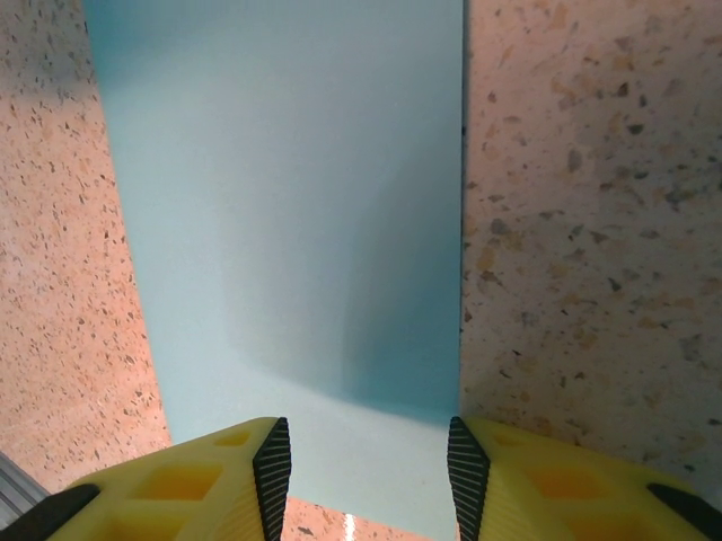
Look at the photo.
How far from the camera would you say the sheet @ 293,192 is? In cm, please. 9.9 centimetres
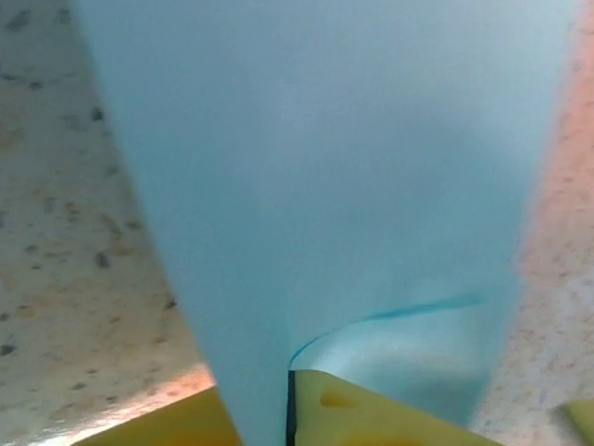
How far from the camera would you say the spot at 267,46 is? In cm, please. 8.6 centimetres
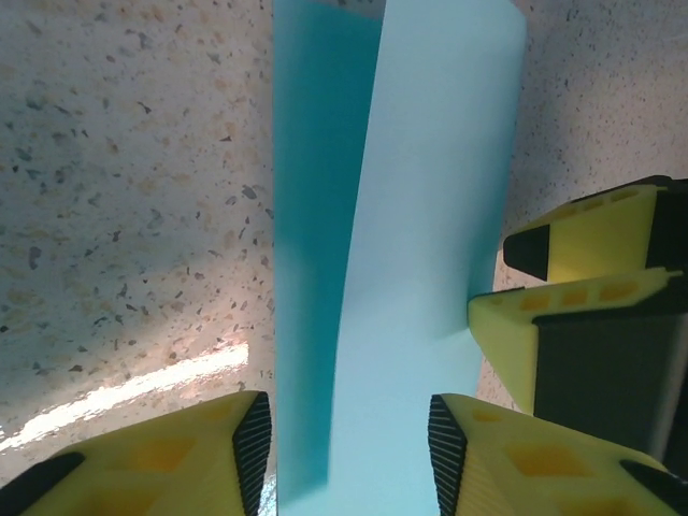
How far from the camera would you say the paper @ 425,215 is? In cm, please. 15.4 centimetres
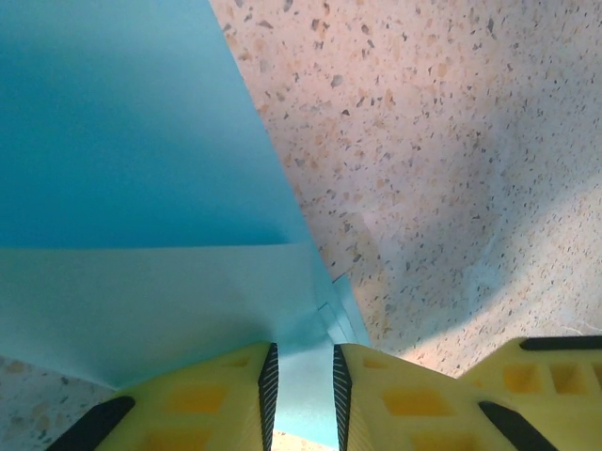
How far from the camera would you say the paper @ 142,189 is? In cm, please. 6.7 centimetres
